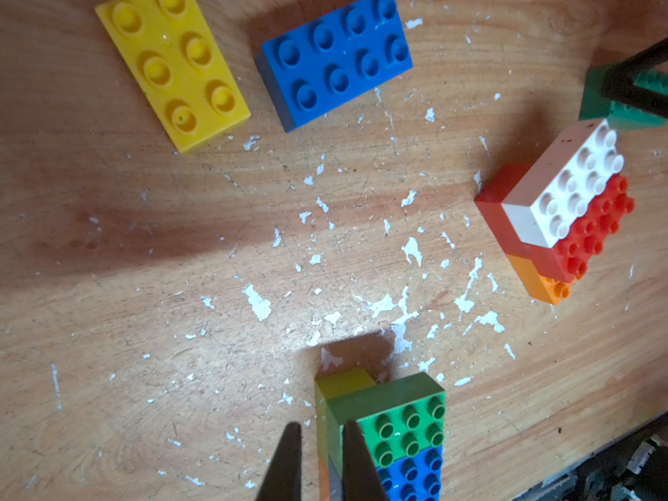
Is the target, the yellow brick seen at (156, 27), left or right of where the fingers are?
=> Left.
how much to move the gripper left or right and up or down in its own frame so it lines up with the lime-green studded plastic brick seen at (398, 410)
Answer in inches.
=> Right by 1.6 inches; down by 1.9 inches.
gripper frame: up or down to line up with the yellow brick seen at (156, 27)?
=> Up.
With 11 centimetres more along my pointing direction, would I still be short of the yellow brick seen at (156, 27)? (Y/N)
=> N.
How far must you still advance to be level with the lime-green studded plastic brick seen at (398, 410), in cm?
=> 5.0 centimetres.
